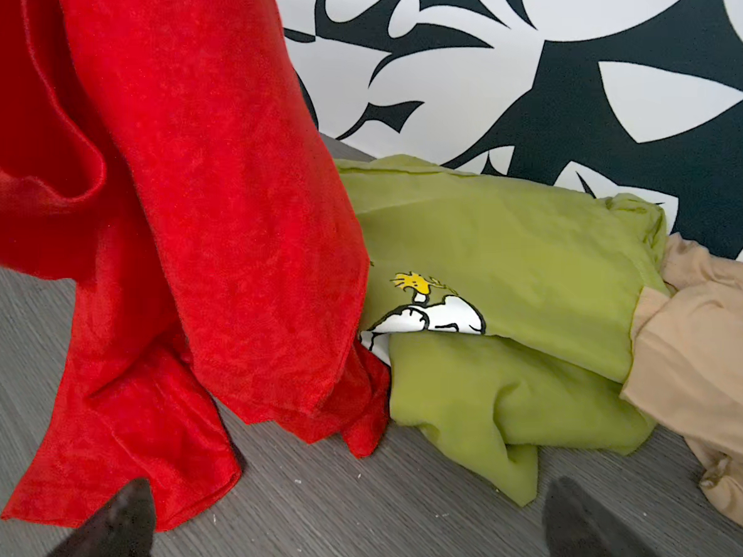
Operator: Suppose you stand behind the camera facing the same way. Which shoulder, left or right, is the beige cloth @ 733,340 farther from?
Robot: left
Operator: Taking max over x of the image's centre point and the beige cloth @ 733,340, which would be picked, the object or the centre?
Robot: the object
